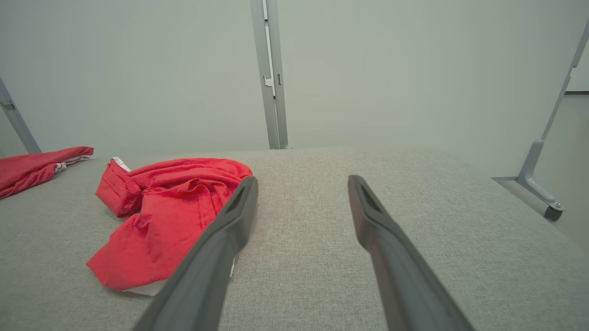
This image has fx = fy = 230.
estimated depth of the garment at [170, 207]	277 millimetres
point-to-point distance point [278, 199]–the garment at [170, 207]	144 millimetres
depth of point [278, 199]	343 millimetres
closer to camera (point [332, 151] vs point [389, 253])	point [389, 253]
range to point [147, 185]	333 millimetres
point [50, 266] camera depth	258 millimetres
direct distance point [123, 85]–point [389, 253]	991 millimetres
